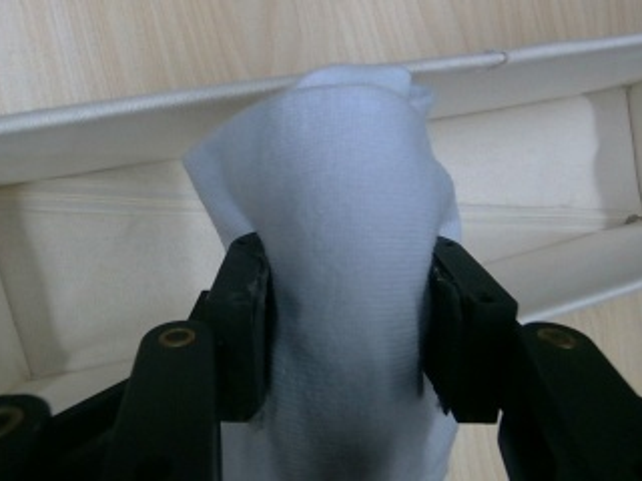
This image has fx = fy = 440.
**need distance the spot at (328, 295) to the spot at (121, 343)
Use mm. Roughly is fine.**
Around 180 mm

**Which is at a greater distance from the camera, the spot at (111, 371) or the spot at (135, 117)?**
The spot at (111, 371)

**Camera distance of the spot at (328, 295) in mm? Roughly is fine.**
Around 81 mm

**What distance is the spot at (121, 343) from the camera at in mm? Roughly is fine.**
Around 221 mm

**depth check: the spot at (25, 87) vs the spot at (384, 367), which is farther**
The spot at (25, 87)

